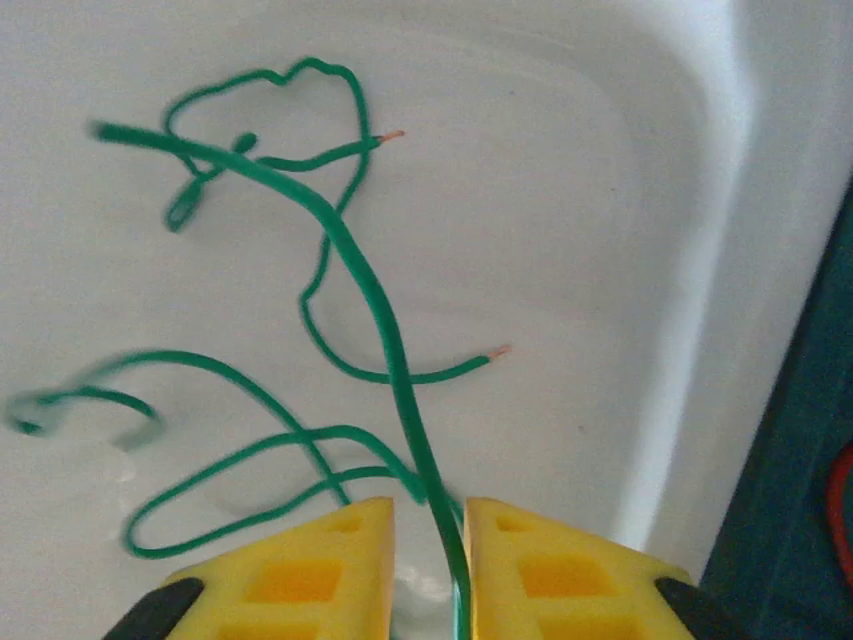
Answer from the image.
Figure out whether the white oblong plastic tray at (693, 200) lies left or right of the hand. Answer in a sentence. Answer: Relative to the gripper, the white oblong plastic tray at (693, 200) is on the right.
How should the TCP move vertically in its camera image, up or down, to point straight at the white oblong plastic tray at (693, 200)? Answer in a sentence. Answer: In my own camera frame, to point at the white oblong plastic tray at (693, 200) I have to go up.
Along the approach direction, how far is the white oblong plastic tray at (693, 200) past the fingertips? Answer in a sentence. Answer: In the gripper's forward direction, the gap from the tips to the white oblong plastic tray at (693, 200) measures 52 mm.
